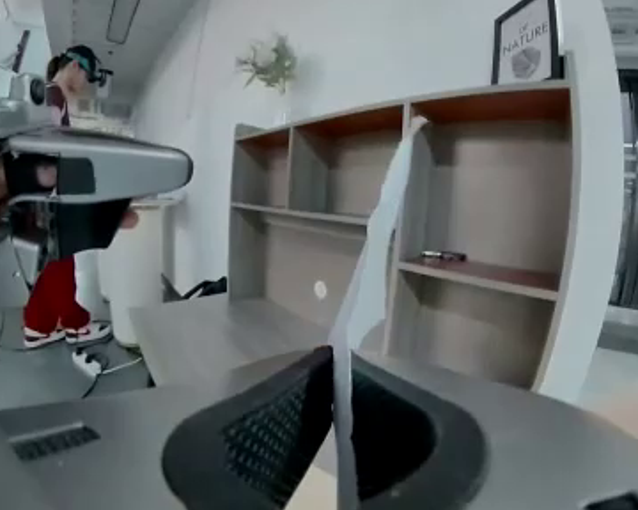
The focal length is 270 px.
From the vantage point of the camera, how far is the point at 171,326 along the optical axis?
0.69 meters

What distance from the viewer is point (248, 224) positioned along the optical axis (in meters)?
0.93

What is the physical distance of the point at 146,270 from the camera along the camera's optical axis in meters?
1.29

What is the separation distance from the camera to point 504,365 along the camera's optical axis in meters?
0.43

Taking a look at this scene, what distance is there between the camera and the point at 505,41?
32.6cm

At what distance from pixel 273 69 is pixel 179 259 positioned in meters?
1.49

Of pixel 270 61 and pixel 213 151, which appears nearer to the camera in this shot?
pixel 270 61

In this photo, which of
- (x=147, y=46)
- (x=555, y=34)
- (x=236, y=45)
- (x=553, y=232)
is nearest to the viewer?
(x=555, y=34)

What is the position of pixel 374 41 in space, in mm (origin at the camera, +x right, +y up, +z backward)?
(140, 546, -549)

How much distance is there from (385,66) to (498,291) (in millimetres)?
566

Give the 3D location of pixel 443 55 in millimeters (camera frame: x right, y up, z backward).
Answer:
(267, 420, -441)

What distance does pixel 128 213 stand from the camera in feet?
0.54

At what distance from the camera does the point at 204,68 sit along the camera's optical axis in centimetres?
135.7

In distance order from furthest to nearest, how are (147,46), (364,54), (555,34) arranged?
(147,46)
(364,54)
(555,34)

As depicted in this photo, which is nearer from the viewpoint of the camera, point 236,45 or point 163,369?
point 163,369

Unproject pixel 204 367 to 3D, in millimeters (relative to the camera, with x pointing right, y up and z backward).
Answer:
(-241, -242, -539)

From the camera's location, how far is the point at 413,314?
1.716 ft

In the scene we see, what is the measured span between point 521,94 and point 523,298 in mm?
330

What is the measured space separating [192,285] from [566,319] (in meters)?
1.75

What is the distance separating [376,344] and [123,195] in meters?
0.60

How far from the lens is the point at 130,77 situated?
3.08m

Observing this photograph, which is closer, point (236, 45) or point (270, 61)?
point (270, 61)

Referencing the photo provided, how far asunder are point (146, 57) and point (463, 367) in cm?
432.4
